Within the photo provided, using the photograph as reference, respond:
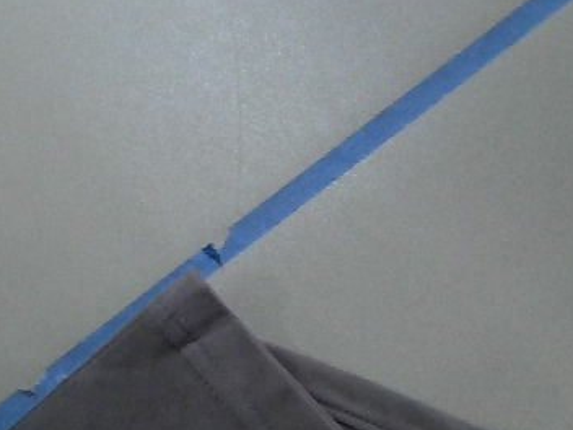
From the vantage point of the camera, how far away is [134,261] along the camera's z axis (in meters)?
0.262

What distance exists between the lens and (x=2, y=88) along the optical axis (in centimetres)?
30.6

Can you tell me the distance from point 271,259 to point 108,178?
2.86 inches

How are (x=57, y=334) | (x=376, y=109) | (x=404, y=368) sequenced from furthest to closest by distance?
(x=376, y=109), (x=57, y=334), (x=404, y=368)

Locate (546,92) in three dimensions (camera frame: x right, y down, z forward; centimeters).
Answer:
(8.6, -4.1, 26.8)

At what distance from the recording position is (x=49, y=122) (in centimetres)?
29.5

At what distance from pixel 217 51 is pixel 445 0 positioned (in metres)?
0.086

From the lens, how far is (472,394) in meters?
0.226

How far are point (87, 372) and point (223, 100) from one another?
113mm

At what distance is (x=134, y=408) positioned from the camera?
23.8 cm

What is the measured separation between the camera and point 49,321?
257 mm

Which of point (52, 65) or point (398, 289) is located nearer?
point (398, 289)

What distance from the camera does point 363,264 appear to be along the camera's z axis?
25.0cm

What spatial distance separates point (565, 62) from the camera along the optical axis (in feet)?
0.891

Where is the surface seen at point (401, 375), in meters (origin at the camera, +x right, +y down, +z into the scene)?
(0.035, 0.049, 0.231)

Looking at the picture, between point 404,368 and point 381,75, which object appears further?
point 381,75

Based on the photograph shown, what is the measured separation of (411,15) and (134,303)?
146mm

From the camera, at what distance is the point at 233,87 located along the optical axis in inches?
11.37

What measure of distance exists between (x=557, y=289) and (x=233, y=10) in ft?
0.527

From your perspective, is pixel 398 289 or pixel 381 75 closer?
pixel 398 289

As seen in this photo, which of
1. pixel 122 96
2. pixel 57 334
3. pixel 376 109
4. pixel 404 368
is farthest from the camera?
pixel 122 96

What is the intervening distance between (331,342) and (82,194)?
0.110m

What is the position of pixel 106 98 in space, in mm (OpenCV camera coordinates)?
(-71, -46, 296)
